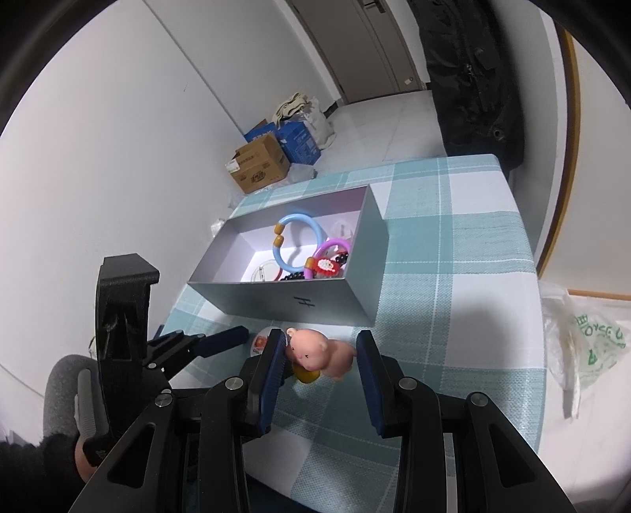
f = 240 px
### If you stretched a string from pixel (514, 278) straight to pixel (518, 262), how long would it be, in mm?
16 mm.

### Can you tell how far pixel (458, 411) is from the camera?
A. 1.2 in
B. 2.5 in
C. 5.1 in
B. 2.5 in

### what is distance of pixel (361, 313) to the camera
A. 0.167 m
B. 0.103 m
A. 0.167 m

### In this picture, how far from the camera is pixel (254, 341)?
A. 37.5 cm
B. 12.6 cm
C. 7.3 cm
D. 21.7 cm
D. 21.7 cm

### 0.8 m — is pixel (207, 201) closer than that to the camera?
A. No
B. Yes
A. No

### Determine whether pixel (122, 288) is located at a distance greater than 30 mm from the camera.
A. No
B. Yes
B. Yes

